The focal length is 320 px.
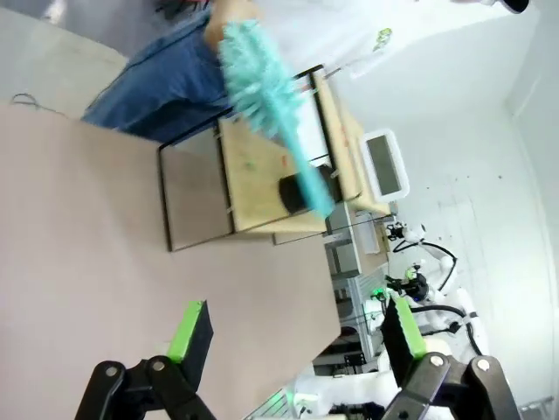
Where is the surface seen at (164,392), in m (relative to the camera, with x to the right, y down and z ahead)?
(-0.035, 0.054, 0.081)

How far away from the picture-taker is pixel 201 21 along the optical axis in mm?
649

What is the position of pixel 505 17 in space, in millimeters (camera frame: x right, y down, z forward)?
(1567, -1377, 1485)

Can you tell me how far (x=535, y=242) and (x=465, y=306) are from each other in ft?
9.173

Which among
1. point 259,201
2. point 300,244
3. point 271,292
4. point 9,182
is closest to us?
point 9,182

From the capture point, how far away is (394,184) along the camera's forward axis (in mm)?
560

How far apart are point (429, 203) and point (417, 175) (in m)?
0.360

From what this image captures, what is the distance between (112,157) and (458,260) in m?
3.634

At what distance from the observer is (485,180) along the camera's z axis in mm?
3063

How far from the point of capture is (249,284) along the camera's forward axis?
75.5cm

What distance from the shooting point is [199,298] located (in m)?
0.597

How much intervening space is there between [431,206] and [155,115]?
3.312m

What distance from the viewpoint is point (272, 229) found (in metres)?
0.589

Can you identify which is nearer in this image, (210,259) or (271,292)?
(210,259)

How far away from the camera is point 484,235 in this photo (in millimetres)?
3059

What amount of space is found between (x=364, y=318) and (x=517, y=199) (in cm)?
240.5

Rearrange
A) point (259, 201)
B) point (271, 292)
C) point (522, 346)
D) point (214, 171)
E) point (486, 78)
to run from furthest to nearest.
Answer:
point (522, 346), point (486, 78), point (271, 292), point (214, 171), point (259, 201)

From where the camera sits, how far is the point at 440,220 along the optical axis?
333.5cm

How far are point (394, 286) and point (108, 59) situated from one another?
6.003 feet

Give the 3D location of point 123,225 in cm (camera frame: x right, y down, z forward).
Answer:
(-26.0, 1.7, 48.1)

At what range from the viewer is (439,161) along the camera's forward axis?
333.8 centimetres

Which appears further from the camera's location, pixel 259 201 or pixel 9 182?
pixel 259 201

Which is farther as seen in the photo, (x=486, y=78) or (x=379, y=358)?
(x=486, y=78)
